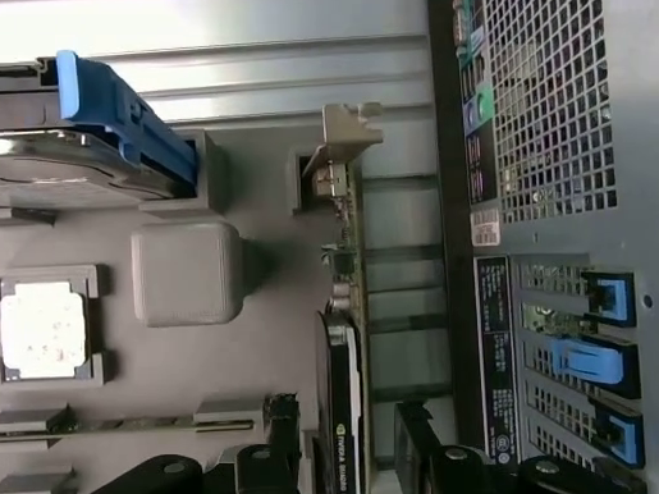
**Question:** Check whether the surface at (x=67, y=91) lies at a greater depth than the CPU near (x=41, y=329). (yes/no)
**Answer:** no

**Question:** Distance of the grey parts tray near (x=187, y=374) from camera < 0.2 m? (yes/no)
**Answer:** no

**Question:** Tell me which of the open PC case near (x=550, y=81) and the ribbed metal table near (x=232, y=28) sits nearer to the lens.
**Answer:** the open PC case

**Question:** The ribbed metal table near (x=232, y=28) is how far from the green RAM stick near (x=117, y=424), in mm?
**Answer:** 223 mm

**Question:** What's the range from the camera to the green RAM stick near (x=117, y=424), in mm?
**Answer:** 257 mm

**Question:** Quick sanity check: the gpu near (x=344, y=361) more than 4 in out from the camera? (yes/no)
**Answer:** yes

